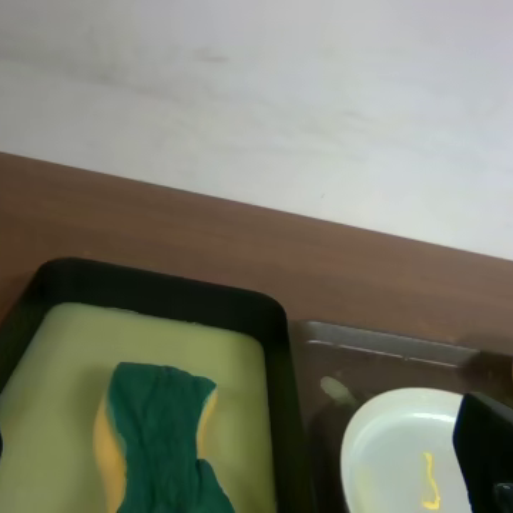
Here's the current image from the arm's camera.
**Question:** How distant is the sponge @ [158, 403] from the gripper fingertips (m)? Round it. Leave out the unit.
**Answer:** 0.19

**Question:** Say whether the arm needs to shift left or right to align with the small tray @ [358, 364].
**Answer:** right

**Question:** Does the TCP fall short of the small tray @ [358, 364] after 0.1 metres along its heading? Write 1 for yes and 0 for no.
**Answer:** 1

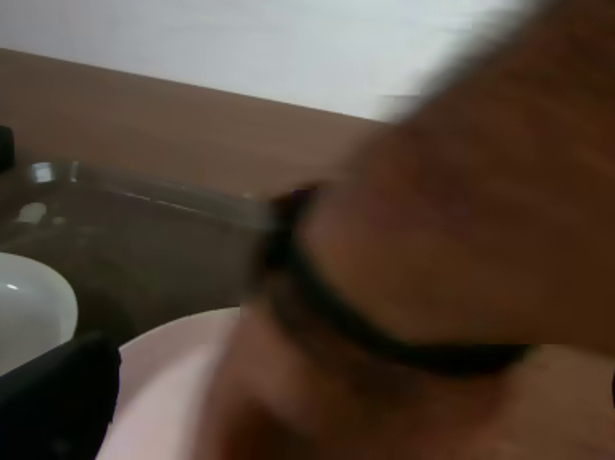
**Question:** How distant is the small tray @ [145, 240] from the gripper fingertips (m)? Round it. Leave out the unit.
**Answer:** 0.35

